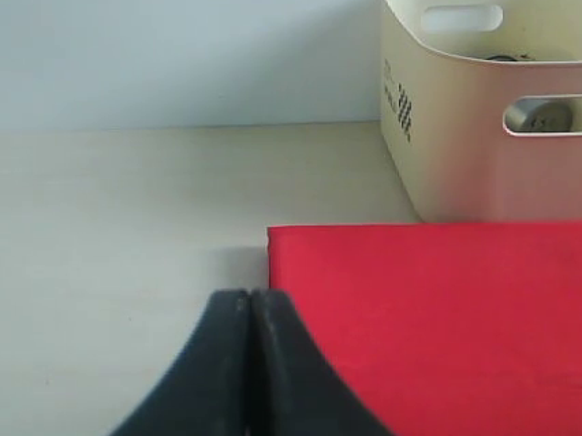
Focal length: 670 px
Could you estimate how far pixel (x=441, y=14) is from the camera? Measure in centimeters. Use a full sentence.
The camera's distance to pixel (x=441, y=14) comes out to 61.2 cm.
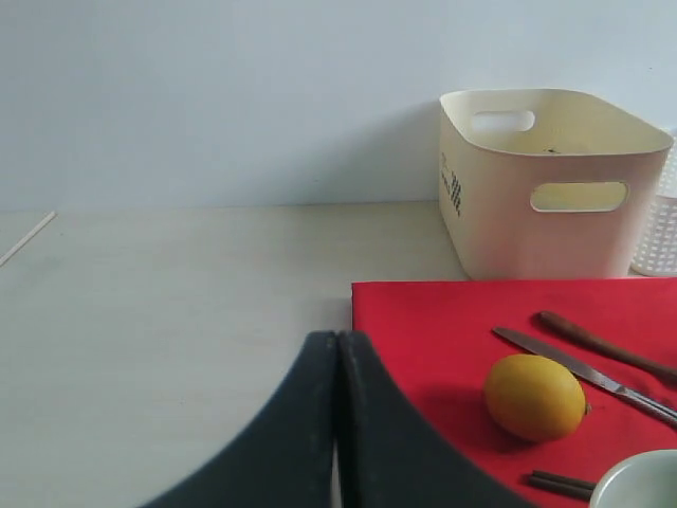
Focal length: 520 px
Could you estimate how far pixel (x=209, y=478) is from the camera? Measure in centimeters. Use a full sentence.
The camera's distance to pixel (x=209, y=478) comes out to 6.3 cm.
